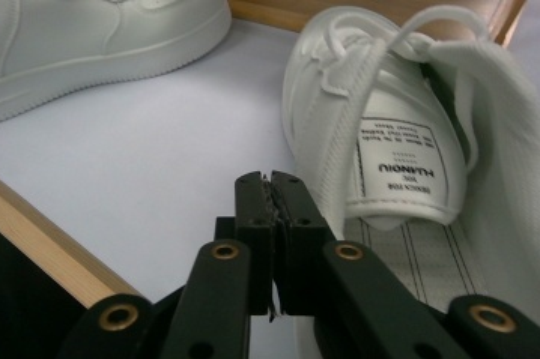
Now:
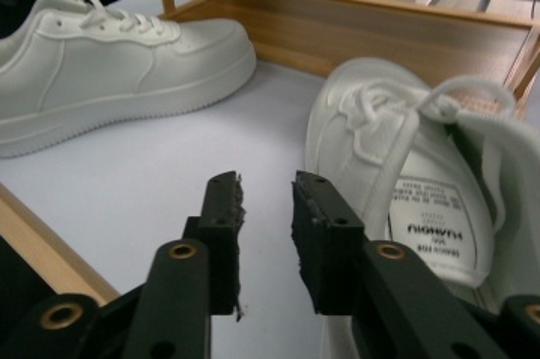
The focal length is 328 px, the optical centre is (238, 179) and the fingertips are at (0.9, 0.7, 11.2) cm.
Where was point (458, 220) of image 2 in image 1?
[430, 158]
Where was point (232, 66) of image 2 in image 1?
[206, 23]
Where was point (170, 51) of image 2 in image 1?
[138, 7]
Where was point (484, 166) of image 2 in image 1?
[457, 101]
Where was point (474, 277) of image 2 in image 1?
[445, 213]
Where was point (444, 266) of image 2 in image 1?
[415, 203]
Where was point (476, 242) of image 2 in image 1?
[447, 179]
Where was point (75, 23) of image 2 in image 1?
out of view
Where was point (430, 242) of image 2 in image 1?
[401, 180]
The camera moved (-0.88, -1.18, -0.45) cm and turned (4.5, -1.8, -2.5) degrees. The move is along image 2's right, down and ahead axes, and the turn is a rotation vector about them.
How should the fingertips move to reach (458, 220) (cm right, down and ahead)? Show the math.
Same point in image 1: (430, 158)
Lens distortion: small
Corrected for the turn = (430, 158) rotated by (-4.5, 1.8, 2.5) degrees = (444, 192)
Disparity in y = 192 − 220 = -28 px
Pixels from centre = 192 − 179 = 13 px
Depth = (focal length × move down − pixels from centre × move ahead) / disparity = (328 × (-1.18) − 13 × (-0.45)) / (-28) = (-387.04 − (-5.85)) / (-28) = -381.19 / (-28) = 13.6 cm
Right of the camera = (x − centre x) × depth / focal length = (458 − 238) × 13.6 / 328 = 9.1 cm
Down from the camera = (y − centre y) × depth / focal length = (220 − 179) × 13.6 / 328 = 1.7 cm
From the fingertips = (right, down, depth) − fingertips = (9.1, 1.7, 13.6) − (0.9, 0.7, 11.2) = (8.2, 1.0, 2.4) cm
Is that point where the fingertips would close? no
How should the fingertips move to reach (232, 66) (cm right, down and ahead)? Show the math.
Same point in image 1: (206, 23)
Lens distortion: small, but the parallax is too slight for a reliable depth
Estimated depth ≈ 31.5 cm
Right of the camera = (x − centre x) × depth / focal length = (232 − 238) × 31.5 / 328 = -0.6 cm
Down from the camera = (y − centre y) × depth / focal length = (66 − 179) × 31.5 / 328 = -10.9 cm
From the fingertips = (right, down, depth) − fingertips = (-0.6, -10.9, 31.5) − (0.9, 0.7, 11.2) = (-1.5, -11.6, 20.3) cm
Is that point where the fingertips would close? no
